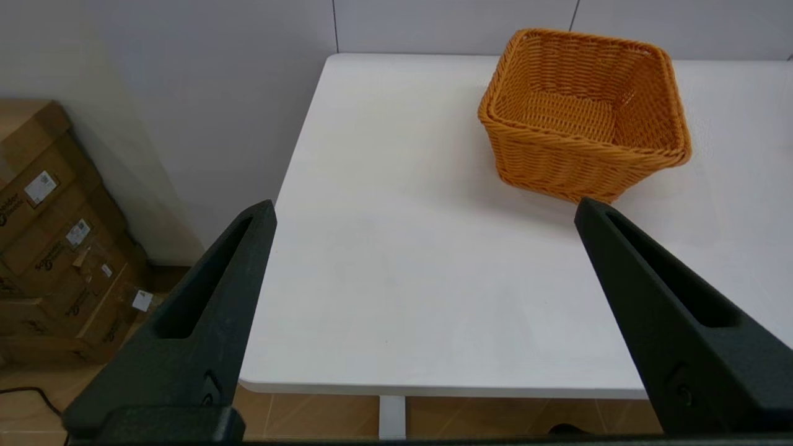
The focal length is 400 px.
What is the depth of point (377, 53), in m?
0.701
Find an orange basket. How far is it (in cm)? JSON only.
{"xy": [585, 114], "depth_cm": 54.4}
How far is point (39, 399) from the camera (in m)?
0.980
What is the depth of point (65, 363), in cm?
102.9
